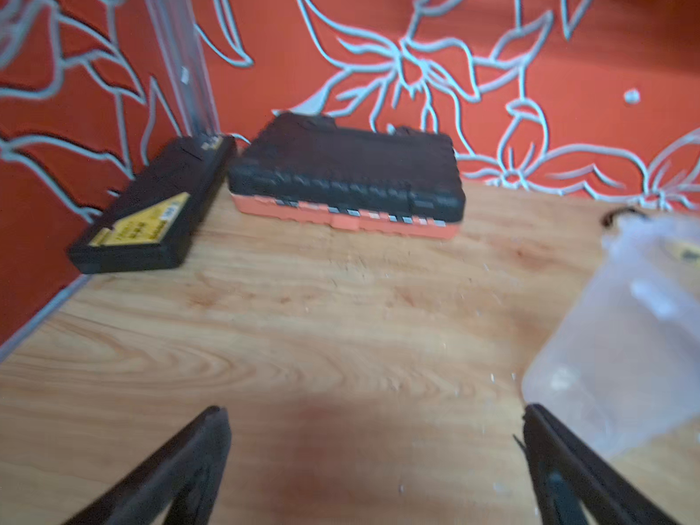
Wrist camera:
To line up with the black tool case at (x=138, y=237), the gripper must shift left.
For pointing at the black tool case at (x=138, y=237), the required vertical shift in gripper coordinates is down.
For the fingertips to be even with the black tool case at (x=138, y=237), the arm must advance 7 inches.
